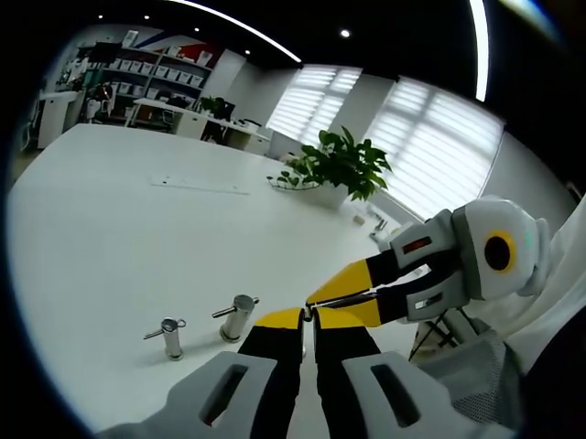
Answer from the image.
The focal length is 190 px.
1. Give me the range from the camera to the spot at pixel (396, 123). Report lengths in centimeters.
around 223.5 cm
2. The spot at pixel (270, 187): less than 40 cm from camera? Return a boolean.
false
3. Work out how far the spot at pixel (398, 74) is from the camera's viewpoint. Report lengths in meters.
around 2.077 m
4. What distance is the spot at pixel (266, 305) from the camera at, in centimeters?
around 24.9 cm
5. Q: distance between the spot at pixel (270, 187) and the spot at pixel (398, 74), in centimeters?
around 298.0 cm
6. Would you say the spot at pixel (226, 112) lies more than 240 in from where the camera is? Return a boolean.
false
